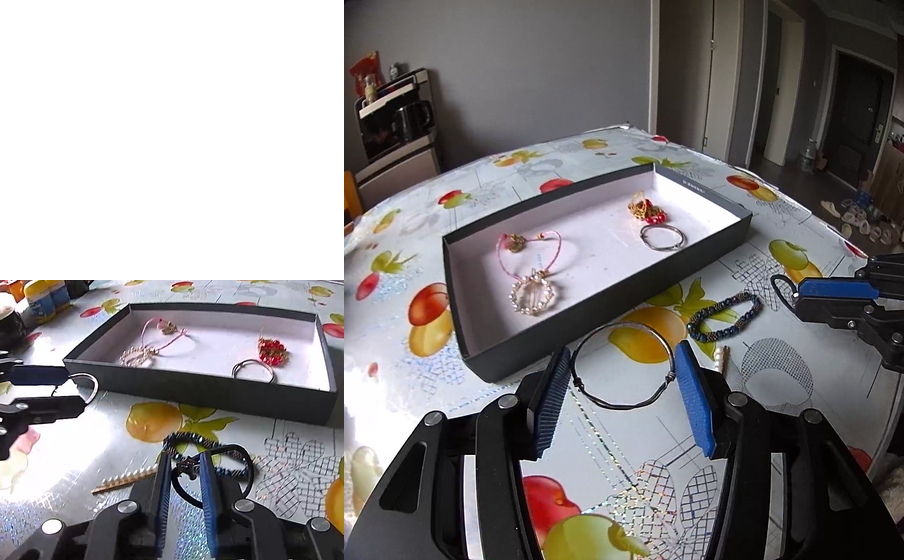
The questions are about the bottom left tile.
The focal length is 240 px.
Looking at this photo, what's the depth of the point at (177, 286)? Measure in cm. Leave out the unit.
51.8
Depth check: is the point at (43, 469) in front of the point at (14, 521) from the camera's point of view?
No
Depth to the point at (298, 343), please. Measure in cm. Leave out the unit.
28.9
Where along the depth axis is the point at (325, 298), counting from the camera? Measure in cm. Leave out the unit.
40.1
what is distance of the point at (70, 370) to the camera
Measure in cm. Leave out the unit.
27.6
